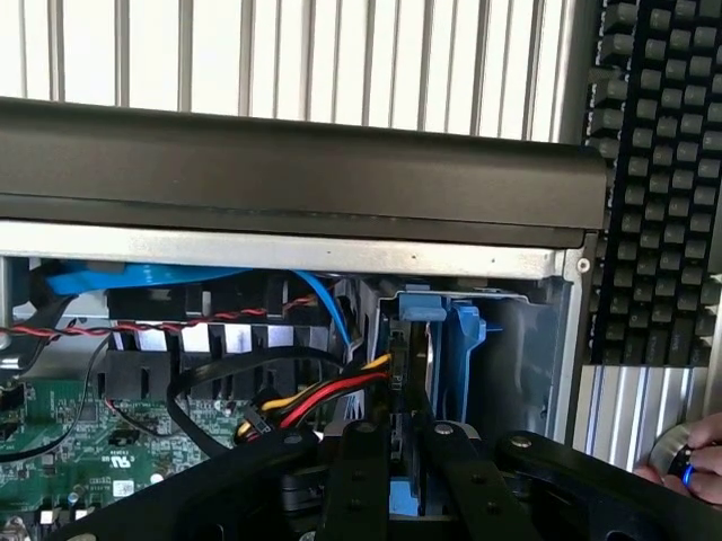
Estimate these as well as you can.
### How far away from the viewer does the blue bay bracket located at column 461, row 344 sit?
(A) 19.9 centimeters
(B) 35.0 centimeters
A

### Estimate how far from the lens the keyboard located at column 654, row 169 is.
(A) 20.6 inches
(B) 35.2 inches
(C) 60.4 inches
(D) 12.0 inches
D

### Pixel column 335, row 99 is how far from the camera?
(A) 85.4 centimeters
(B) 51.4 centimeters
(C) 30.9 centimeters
C

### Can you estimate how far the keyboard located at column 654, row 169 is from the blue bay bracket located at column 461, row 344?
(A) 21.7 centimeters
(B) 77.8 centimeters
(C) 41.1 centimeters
A

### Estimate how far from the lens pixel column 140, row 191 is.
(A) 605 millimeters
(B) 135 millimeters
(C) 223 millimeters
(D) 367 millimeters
B

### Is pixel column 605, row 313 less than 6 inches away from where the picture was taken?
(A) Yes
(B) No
B

